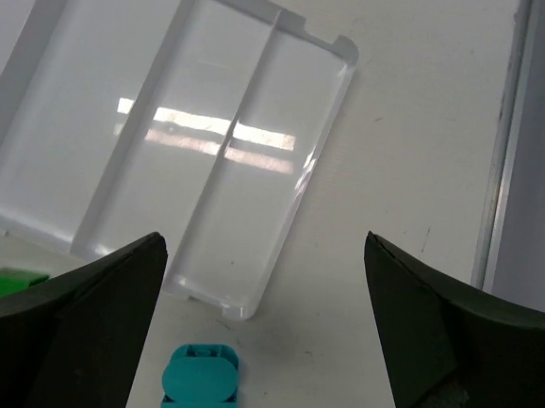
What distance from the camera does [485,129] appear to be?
365 mm

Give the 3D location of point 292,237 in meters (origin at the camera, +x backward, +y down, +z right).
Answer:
(-0.350, 0.032, 0.019)

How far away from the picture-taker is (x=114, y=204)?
0.335m

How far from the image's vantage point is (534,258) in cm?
35.5

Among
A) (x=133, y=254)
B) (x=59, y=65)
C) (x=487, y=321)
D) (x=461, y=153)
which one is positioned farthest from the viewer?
(x=461, y=153)

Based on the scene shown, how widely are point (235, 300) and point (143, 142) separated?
0.167m

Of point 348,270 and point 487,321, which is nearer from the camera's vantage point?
point 487,321

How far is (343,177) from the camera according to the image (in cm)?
35.4

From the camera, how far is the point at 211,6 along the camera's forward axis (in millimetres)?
341

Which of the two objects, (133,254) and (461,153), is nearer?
(133,254)

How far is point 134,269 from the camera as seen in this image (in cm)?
11.7

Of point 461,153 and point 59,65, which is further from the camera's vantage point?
point 461,153

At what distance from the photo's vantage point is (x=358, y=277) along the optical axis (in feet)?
1.162

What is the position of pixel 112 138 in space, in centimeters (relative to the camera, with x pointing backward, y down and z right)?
(-33.5, -5.9, -14.4)

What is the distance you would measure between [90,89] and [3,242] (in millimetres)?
158

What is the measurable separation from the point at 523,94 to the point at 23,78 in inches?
19.08

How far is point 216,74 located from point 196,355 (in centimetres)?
25.2

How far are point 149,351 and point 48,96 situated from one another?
248 mm

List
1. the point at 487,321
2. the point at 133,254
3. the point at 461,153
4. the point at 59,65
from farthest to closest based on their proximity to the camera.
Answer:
the point at 461,153
the point at 59,65
the point at 133,254
the point at 487,321

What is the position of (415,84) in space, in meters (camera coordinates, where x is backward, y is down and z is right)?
(-0.359, -0.118, 0.141)

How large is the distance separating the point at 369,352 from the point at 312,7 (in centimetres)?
33.9

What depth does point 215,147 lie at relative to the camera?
1.123 feet

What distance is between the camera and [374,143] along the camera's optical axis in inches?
14.01
